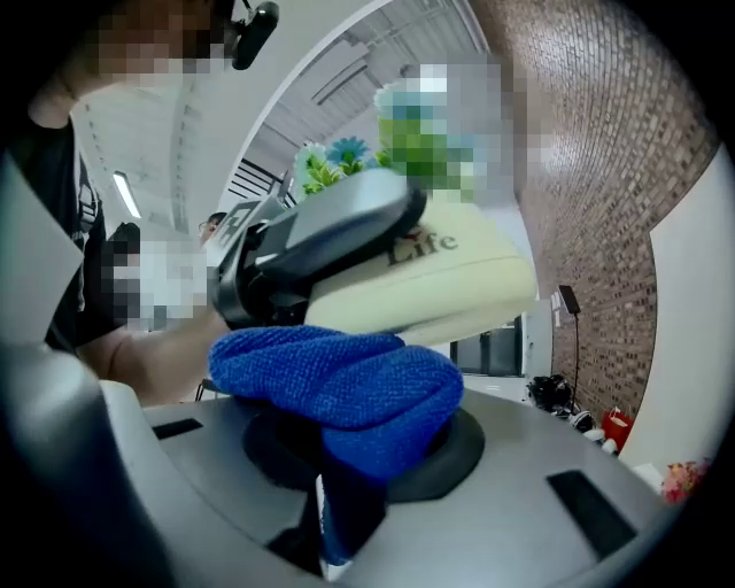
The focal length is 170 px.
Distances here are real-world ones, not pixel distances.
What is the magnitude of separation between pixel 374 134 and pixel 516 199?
4.452 metres

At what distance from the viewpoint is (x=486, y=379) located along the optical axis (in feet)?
11.790

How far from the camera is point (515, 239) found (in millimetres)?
3880

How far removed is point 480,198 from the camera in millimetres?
4588

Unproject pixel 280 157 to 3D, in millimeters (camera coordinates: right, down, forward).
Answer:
(-2591, -3900, 4085)

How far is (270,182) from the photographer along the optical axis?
290.1 cm

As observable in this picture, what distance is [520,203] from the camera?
361.4cm

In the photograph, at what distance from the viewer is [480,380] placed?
3.572 m

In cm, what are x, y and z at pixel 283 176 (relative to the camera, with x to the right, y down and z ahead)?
(-183.6, -244.2, 312.9)

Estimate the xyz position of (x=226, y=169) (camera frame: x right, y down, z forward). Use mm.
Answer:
(-1346, -1144, 1174)

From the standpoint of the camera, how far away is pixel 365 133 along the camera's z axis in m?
3.631

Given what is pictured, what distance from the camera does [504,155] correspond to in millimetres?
3281

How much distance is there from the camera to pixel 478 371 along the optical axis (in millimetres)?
4040
